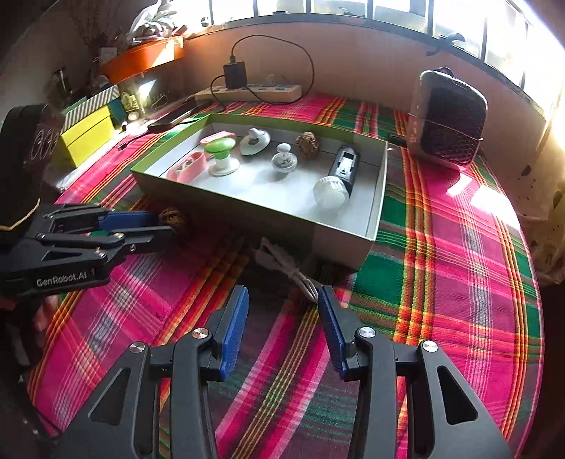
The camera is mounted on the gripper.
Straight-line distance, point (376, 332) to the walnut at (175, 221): 16 cm.
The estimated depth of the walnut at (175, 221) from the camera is 16 cm.
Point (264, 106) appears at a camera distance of 37 cm.
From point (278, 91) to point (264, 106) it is 5 cm.
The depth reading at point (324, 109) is 36 cm.
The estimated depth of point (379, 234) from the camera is 17 cm.
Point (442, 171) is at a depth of 23 cm.
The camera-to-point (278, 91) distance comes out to 37 cm.
